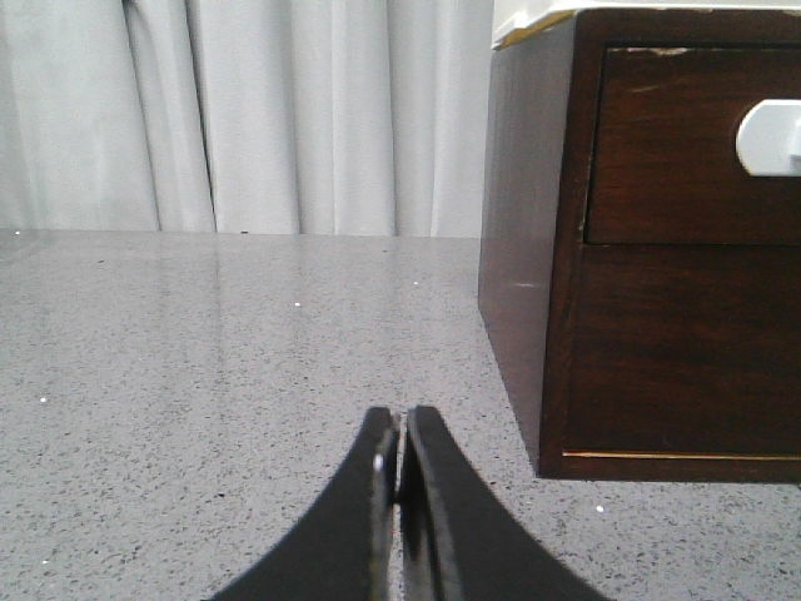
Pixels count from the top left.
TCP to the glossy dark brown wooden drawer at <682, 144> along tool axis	16cm
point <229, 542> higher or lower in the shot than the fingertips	lower
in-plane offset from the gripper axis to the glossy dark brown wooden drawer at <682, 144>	12cm to the right; 3cm up
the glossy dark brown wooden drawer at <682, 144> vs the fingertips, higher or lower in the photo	higher
